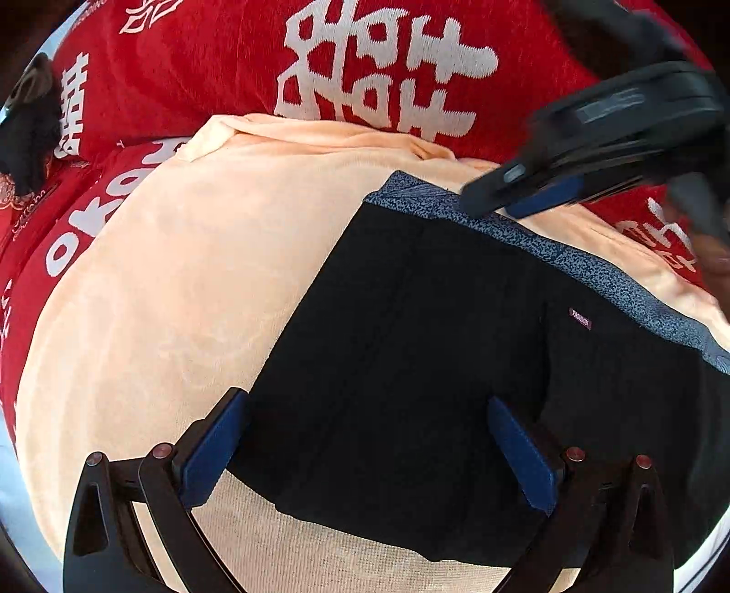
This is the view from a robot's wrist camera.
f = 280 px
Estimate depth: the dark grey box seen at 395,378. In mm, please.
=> no dark grey box in this image
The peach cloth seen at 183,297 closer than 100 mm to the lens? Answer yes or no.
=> no
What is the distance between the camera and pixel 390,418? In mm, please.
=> 120
